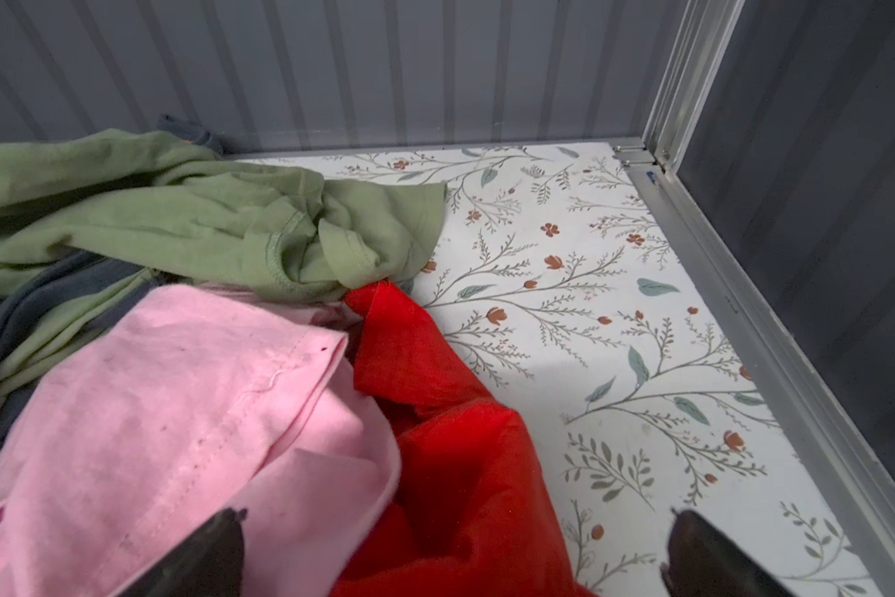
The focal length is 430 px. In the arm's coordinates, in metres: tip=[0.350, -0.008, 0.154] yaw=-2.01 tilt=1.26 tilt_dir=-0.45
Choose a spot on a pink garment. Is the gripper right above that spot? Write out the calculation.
Pink garment: at (207, 411)
Going straight down, the gripper lands at: (453, 545)
Gap right in the picture: about -0.085 m
Gap up in the picture: about 0.047 m
Picture right, in the arm's axes = (cos(yaw), sin(yaw)) = (cos(-2.01), sin(-2.01)) = (-0.425, -0.905)
Picture up, in the arm's axes = (-sin(yaw), cos(yaw)) = (0.905, -0.425)
Move = gap right * picture right + gap up * picture up = -0.085 * (-0.425, -0.905) + 0.047 * (0.905, -0.425) = (0.079, 0.057) m
New position = tip + move = (0.350, -0.008) + (0.079, 0.057) = (0.429, 0.049) m
Distance to move = sqrt(0.079^2 + 0.057^2) = 0.097 m
Lined up (within 0.02 m)? 0.097 >= 0.02, so no
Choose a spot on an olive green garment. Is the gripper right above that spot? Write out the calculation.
Olive green garment: at (299, 237)
Going straight down, the gripper lands at: (453, 545)
Gap right in the picture: about -0.092 m
Gap up in the picture: about 0.174 m
Picture right, in the arm's axes = (cos(yaw), sin(yaw)) = (cos(-2.01), sin(-2.01)) = (-0.425, -0.905)
Picture up, in the arm's axes = (-sin(yaw), cos(yaw)) = (0.905, -0.425)
Move = gap right * picture right + gap up * picture up = -0.092 * (-0.425, -0.905) + 0.174 * (0.905, -0.425) = (0.197, 0.009) m
New position = tip + move = (0.350, -0.008) + (0.197, 0.009) = (0.547, 0.001) m
Distance to move = sqrt(0.197^2 + 0.009^2) = 0.197 m
Lined up (within 0.02 m)? 0.197 >= 0.02, so no
